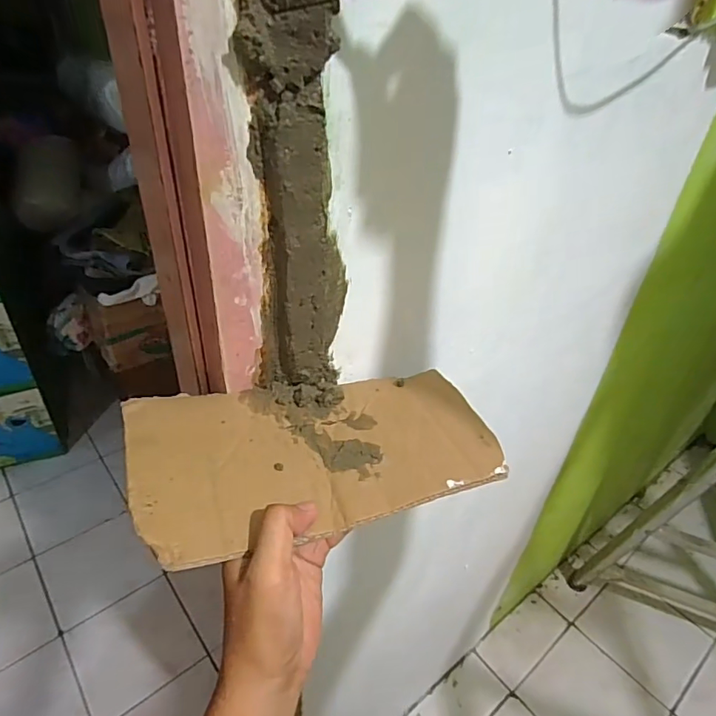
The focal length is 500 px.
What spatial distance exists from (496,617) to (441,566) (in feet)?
2.620

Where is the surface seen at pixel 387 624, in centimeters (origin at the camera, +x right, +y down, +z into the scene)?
(5.1, 45.4, 85.6)

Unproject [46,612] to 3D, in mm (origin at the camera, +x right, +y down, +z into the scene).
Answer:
(-941, 771, 1522)

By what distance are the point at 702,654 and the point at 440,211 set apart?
70.44 inches

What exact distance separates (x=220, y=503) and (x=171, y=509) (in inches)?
1.15

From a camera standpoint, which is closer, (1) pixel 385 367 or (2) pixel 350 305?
(2) pixel 350 305

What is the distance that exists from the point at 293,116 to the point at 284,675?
32.5 cm

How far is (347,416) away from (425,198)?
0.605 ft

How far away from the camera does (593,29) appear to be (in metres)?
0.421

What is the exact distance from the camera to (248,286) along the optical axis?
1.184ft

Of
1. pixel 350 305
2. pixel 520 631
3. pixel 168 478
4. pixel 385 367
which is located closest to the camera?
pixel 168 478

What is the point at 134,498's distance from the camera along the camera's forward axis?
0.308 m

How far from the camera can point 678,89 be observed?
57.9cm

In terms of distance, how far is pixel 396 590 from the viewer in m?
0.792

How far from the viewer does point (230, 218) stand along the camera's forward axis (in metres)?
0.325

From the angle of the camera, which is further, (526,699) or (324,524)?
(526,699)

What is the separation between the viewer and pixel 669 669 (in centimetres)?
149.9

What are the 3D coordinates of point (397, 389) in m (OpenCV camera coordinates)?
(0.035, 0.027, 0.438)

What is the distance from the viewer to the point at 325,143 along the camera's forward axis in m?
0.316

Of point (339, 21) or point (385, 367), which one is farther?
point (385, 367)

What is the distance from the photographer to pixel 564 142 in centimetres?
48.4

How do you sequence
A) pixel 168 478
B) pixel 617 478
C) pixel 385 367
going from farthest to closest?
pixel 617 478
pixel 385 367
pixel 168 478

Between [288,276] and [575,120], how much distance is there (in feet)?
1.072
